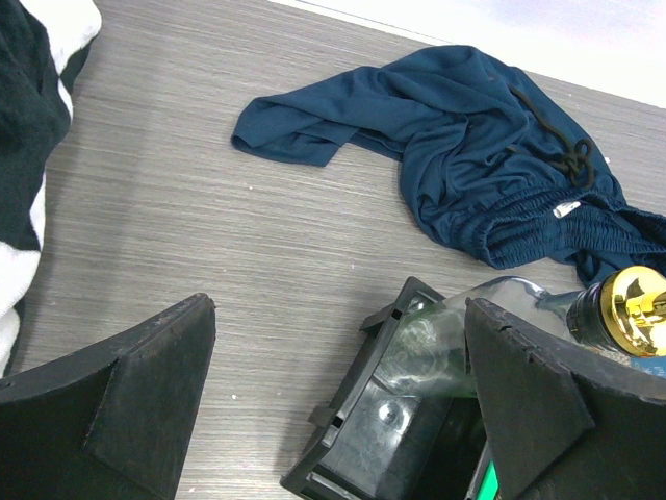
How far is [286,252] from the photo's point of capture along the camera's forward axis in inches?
16.41

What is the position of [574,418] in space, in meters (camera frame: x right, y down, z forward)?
(0.041, 0.029, 0.075)

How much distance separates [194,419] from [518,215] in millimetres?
381

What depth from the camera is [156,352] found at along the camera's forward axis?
105 millimetres

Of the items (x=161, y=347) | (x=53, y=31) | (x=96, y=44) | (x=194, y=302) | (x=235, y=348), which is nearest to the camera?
(x=161, y=347)

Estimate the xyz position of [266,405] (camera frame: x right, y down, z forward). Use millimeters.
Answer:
(-54, 129, 373)

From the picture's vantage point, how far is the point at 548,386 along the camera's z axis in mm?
85

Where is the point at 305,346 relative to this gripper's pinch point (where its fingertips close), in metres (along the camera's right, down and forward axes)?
(-0.026, 0.066, 0.246)

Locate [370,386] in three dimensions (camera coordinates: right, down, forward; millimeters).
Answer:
(34, 121, 395)

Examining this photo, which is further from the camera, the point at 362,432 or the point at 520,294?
the point at 362,432

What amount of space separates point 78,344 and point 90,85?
0.772 ft

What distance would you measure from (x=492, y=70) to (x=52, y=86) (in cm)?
41.6

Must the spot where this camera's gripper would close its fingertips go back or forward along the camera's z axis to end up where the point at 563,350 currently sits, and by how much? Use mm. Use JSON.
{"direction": "back", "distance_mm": 56}

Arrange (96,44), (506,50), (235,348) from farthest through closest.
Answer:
1. (506,50)
2. (96,44)
3. (235,348)

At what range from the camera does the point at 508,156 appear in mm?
463

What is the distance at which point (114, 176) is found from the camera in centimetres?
40.0

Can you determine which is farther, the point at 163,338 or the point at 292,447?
the point at 292,447

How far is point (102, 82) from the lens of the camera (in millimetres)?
423

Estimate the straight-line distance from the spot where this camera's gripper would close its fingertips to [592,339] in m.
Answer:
0.110

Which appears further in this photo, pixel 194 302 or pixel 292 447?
pixel 292 447

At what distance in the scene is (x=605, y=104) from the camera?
578 mm

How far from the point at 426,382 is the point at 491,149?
0.765 ft

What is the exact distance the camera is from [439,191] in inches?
17.14

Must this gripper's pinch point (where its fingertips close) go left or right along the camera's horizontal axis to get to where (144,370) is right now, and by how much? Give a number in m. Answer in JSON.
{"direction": "left", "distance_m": 0.043}

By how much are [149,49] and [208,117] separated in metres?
0.091

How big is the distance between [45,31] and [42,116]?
61 millimetres

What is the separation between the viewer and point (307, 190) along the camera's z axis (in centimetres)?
44.0
